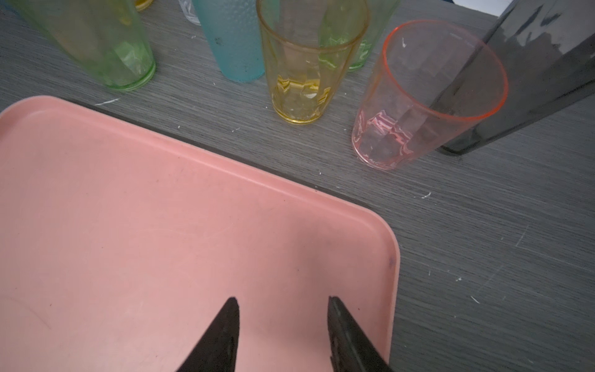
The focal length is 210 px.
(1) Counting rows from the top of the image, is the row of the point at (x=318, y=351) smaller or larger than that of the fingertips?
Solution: Larger
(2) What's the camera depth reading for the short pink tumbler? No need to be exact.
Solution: Roughly 16cm
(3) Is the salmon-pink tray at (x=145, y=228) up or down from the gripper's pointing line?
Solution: Down
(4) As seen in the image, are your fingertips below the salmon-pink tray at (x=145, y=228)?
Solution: Yes
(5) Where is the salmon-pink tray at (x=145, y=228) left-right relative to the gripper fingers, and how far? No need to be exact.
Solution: Left by 12cm
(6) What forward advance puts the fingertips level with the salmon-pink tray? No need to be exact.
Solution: Roughly 8cm
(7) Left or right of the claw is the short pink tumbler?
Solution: Right
